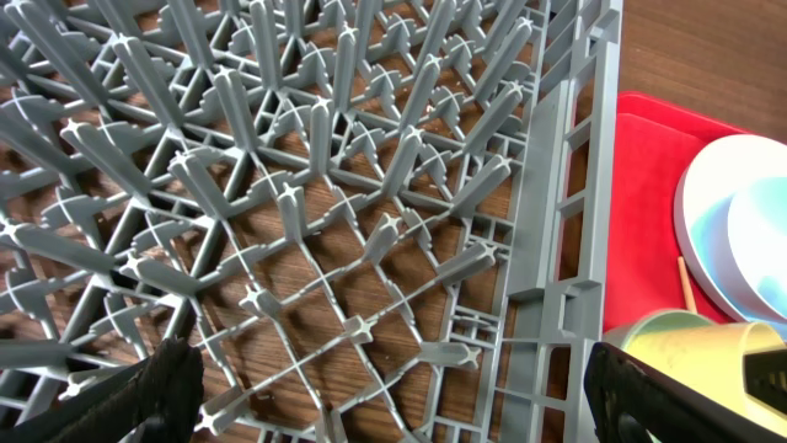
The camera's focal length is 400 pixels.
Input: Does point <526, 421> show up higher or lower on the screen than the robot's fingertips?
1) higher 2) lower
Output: 2
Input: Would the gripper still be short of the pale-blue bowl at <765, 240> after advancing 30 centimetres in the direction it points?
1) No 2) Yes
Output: 1
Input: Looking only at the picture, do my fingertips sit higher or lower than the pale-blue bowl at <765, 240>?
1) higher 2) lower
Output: 2
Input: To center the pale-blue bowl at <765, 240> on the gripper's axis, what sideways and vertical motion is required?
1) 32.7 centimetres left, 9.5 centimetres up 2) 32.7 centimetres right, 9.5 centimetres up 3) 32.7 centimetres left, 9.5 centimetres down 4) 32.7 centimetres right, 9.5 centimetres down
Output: 4
